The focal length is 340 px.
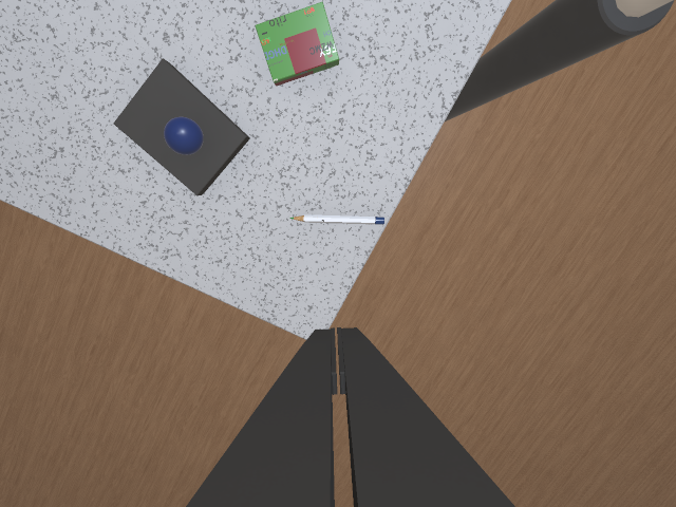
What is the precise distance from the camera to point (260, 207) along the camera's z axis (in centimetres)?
43.0

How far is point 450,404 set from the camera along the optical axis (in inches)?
61.58

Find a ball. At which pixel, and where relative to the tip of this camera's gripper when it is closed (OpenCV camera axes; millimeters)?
(183, 135), offset (-162, -157, 215)

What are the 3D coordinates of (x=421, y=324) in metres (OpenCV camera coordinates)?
(0.368, 0.312, 1.467)

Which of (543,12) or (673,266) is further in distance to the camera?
(673,266)

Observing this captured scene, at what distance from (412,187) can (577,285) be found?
2.777 feet

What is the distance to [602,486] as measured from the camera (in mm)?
1702

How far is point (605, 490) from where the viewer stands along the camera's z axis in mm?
1709

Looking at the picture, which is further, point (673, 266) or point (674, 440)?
point (674, 440)

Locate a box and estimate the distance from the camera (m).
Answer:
[188,101], 0.380 m

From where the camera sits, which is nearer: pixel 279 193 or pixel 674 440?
pixel 279 193

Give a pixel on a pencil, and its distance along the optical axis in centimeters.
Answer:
[340, 219], 42.7 centimeters

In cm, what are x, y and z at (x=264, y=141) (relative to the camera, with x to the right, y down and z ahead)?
(-9.0, -13.8, 41.2)

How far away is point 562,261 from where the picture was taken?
1.418 meters

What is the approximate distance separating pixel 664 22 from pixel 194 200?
1.761 meters

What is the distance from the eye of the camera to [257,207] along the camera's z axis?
1.410ft

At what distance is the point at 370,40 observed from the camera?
0.389m

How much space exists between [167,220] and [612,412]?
208.5 centimetres

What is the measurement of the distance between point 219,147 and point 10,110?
0.252 metres

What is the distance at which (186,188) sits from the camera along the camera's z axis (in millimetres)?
422
